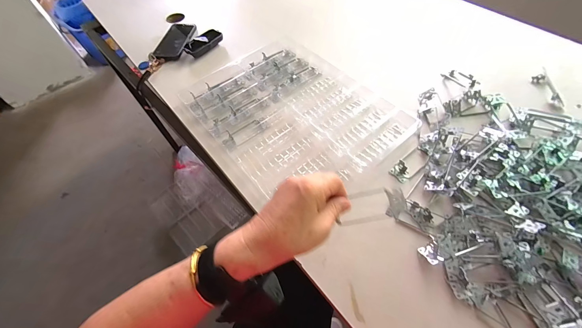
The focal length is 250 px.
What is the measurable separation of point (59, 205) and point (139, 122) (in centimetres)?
57.9

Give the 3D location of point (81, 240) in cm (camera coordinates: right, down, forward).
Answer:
(-100.4, 36.5, 120.3)

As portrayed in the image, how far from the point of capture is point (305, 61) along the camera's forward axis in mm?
654

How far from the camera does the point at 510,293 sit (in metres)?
0.352

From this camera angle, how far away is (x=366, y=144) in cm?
50.8

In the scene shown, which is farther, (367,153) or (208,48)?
(208,48)

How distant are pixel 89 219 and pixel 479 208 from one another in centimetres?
158.1

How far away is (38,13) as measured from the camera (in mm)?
1434

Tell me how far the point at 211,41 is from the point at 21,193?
4.672ft

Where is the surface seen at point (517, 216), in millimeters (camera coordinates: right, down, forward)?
(350, 81, 388)

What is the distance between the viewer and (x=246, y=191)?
470 millimetres

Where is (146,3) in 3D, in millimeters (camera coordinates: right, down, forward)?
(-540, -601, 941)

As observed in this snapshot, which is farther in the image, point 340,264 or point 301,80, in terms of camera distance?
point 301,80

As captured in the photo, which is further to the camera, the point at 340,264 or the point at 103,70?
the point at 103,70

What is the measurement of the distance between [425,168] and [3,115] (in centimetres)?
241.3

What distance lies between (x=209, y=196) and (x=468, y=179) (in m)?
1.054

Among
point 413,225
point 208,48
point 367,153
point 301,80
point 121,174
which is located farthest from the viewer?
point 121,174

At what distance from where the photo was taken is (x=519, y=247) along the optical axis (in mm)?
365

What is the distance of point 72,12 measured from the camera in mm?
1677

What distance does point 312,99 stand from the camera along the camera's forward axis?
580 millimetres

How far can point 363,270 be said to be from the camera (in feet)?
1.267

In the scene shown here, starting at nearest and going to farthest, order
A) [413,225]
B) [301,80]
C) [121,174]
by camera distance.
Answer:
1. [413,225]
2. [301,80]
3. [121,174]

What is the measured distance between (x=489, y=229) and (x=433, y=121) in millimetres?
228
